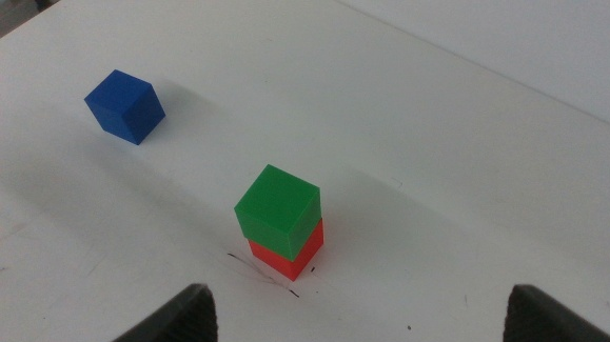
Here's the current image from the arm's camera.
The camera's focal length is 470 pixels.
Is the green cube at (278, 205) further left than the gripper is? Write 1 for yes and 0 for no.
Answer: 1
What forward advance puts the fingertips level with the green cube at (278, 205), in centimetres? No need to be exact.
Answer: About 25 centimetres.
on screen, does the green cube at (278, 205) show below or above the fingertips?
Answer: Above.
